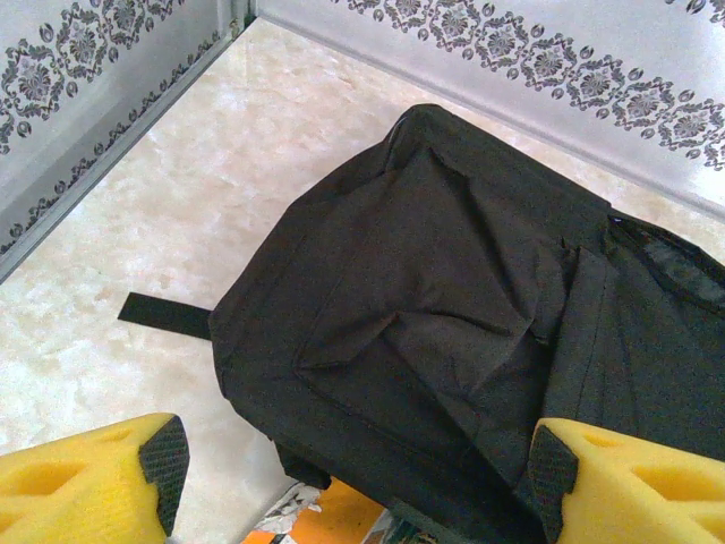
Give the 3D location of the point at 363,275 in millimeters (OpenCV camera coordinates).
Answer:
(5, 0, 280)

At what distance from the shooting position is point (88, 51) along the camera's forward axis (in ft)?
1.340

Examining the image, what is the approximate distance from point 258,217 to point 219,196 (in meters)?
0.044

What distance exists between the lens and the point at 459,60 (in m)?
0.549

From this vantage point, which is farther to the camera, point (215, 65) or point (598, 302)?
point (215, 65)

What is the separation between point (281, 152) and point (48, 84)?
212mm

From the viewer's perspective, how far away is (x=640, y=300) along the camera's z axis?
0.358m

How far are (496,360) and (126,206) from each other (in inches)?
13.74

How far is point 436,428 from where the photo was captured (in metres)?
0.244

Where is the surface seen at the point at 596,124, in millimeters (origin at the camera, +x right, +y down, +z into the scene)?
(300, -189, 549)

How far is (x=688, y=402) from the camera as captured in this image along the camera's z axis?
1.045 feet

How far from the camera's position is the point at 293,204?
34.8cm

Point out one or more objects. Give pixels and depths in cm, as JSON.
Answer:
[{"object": "black strap", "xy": [163, 315], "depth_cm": 36.9}]

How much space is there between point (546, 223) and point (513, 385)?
0.157 m

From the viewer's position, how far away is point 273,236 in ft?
1.055

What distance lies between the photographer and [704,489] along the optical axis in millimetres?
67

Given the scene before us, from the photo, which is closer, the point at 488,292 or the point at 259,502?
the point at 488,292
